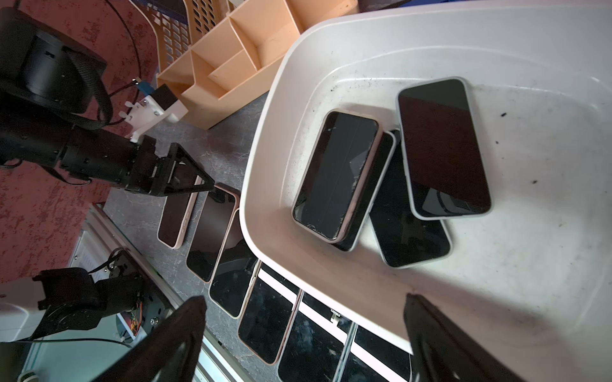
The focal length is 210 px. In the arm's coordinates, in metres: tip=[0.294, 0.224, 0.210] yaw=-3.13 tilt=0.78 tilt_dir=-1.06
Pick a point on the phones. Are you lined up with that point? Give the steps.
Phones: at (336, 174)
Going straight down, the gripper lands at: (370, 263)
Offset right in the picture ≈ -0.033 m
Offset up in the picture ≈ 0.102 m
Picture right, in the arm's axes = (cos(yaw), sin(yaw)) = (cos(-3.13), sin(-3.13)) = (-1.000, -0.012)
Picture up, in the arm's axes = (-sin(yaw), cos(yaw)) = (0.012, -1.000)
Move = offset right × picture right + offset up × picture up = -0.033 × (-1.000, -0.012) + 0.102 × (0.012, -1.000) = (0.034, -0.102) m
Target = tip + move = (0.294, 0.224) + (0.034, -0.102) = (0.328, 0.122) m
Distance to move = √(0.034² + (-0.102)²) = 0.108 m
Lined up (within 0.02 m)? 0.108 ≥ 0.02, so no
